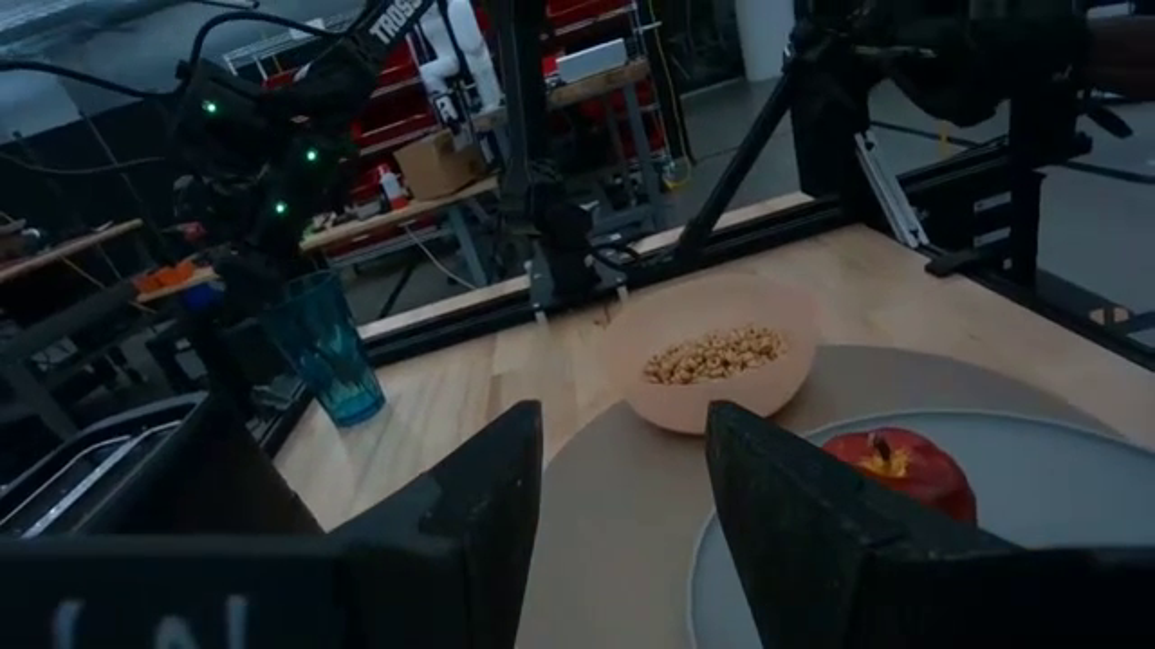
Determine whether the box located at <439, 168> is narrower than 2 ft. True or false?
True

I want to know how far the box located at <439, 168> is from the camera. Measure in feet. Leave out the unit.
8.6

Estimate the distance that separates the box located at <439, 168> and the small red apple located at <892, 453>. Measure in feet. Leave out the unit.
8.5

